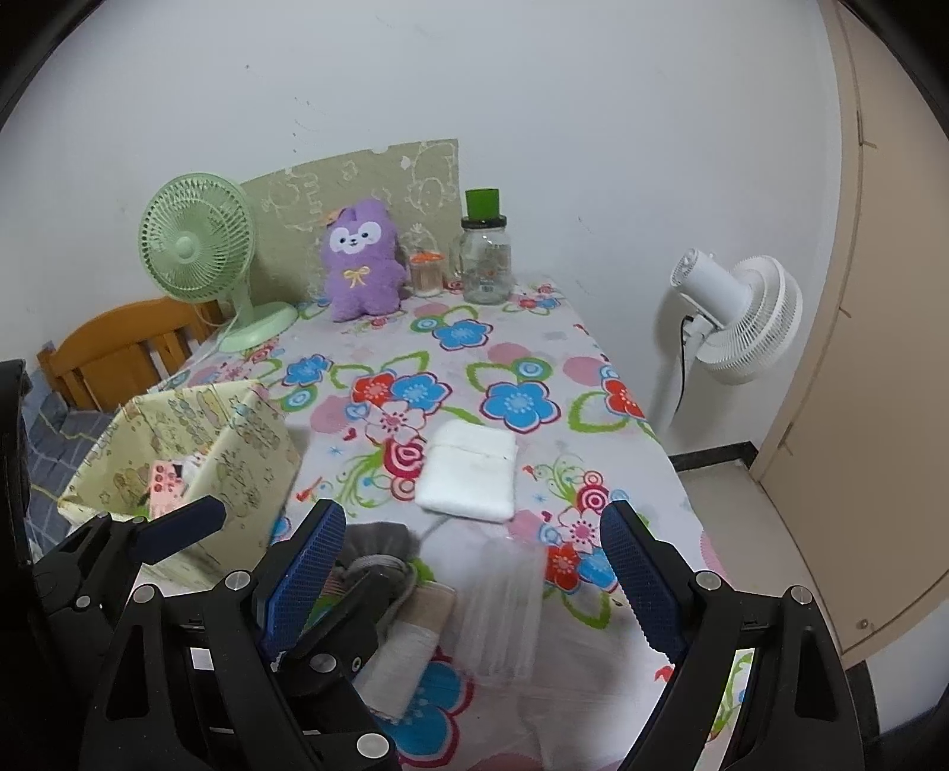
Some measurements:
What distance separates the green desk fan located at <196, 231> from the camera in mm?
approx. 375mm
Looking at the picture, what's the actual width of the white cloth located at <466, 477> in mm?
approx. 69mm
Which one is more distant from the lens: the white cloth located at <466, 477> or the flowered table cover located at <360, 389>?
the flowered table cover
